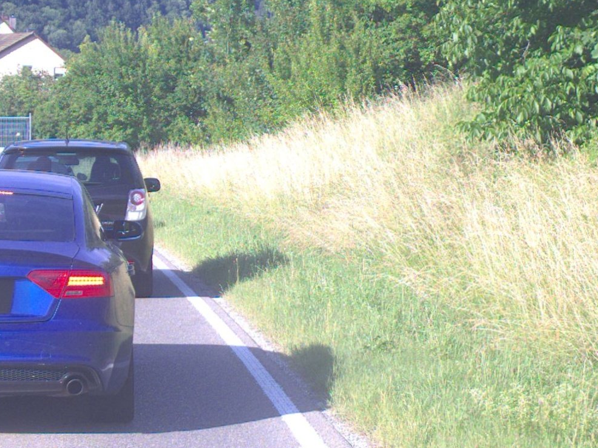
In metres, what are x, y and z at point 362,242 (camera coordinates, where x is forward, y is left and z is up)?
(24.07, -0.74, -0.21)

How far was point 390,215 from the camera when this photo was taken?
24.0 meters

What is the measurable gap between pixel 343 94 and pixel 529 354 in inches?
1482

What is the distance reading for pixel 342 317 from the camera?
16319 mm

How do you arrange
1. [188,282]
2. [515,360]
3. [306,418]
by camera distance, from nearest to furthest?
1. [306,418]
2. [515,360]
3. [188,282]

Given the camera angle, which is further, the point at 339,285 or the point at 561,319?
the point at 339,285

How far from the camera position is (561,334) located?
14.7 metres

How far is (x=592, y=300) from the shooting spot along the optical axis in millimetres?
15435

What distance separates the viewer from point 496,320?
55.5ft

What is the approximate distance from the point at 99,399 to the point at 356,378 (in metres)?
2.90

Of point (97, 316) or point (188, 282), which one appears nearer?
point (97, 316)

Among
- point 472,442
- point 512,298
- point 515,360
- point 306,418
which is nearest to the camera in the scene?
point 472,442

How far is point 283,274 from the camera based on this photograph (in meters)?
22.2

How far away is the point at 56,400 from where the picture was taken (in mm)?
10560

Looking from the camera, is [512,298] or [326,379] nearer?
[326,379]

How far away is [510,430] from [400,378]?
2516 mm

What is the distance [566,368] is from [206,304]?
7293 millimetres

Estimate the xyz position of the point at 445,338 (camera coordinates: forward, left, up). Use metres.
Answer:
(14.27, -1.00, -0.78)

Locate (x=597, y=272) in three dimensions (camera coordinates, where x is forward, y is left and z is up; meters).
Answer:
(16.19, -2.30, -0.37)

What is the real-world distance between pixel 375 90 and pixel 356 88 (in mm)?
620

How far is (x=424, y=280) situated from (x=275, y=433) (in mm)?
7888

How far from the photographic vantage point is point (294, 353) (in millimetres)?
15764

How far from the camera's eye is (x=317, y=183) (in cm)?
2944
